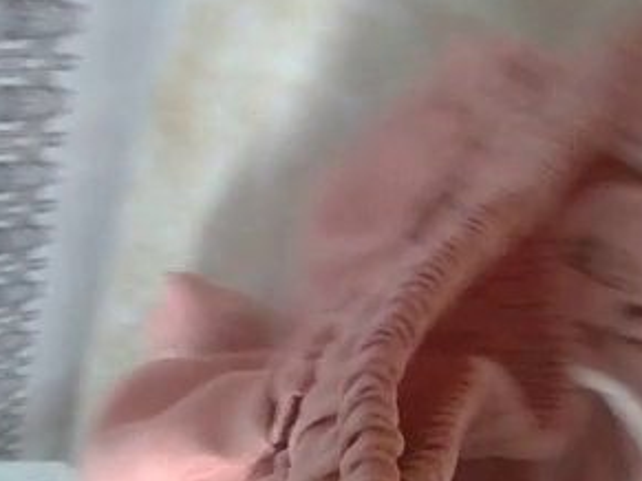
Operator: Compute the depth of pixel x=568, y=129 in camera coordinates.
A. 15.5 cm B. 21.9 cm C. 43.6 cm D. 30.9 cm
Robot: B.
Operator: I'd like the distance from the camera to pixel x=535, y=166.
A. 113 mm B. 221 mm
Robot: B.
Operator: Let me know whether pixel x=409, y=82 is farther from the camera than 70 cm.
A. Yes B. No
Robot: B.
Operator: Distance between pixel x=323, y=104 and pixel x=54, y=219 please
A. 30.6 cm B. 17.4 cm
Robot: A.
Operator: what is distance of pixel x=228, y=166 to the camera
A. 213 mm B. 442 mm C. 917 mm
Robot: B.
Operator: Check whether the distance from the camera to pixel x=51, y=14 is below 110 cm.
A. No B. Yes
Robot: B.
